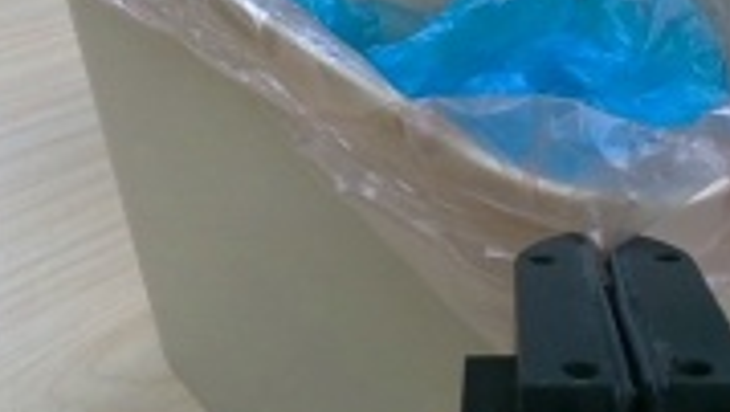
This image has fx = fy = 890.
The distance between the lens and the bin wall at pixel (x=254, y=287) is 19.1 cm.
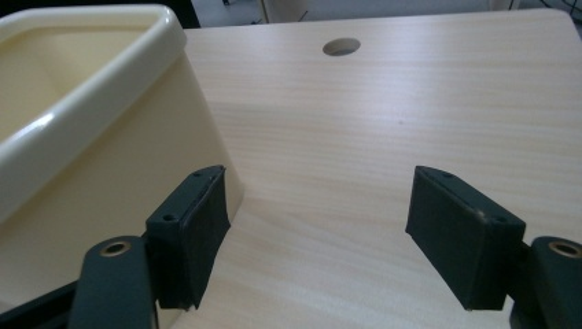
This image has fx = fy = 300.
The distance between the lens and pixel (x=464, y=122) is 26.1 cm.
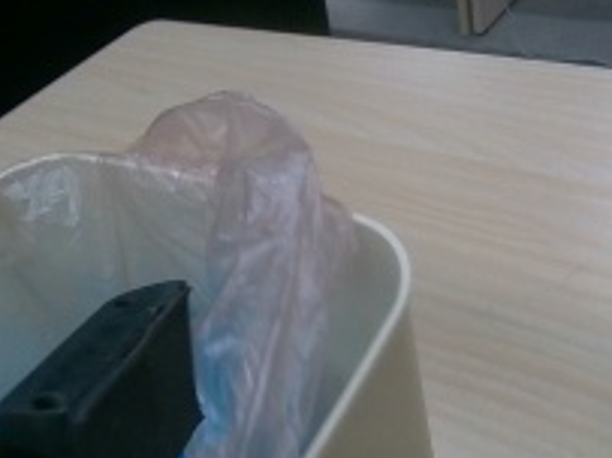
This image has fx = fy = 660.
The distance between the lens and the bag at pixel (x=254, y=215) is 17.1 cm.
